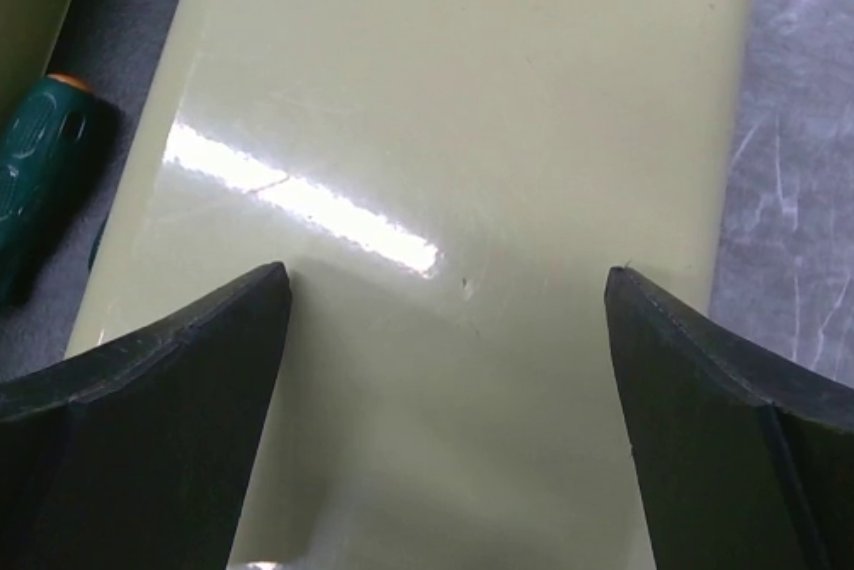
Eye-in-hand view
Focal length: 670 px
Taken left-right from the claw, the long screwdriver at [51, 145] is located 0.145 m to the left.
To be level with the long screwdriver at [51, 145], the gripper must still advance 0.085 m.
